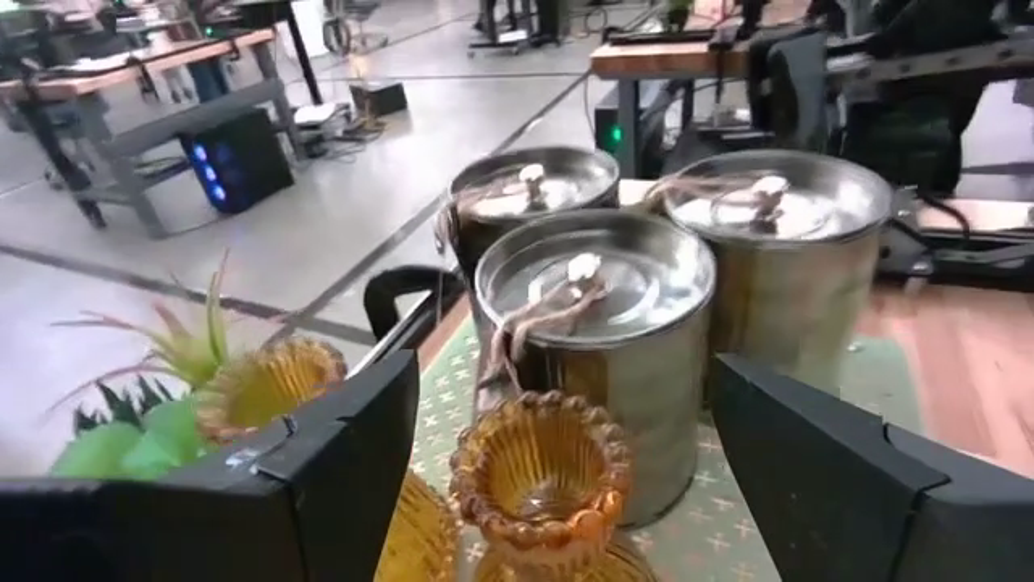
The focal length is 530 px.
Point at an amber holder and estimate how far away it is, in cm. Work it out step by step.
Pixel: (540, 463)
Edge pixels: (486, 414), (607, 542)
Span in pixels = sqrt((607 - 486)**2 + (542 - 414)**2) = 176 px
Physical span ~ 3.8 cm
Depth = focal length * physical span / span in pixels = 530 * 3.8 / 176 = 11.4 cm
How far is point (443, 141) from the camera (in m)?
3.81
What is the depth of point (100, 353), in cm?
208.6
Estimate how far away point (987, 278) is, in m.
0.47
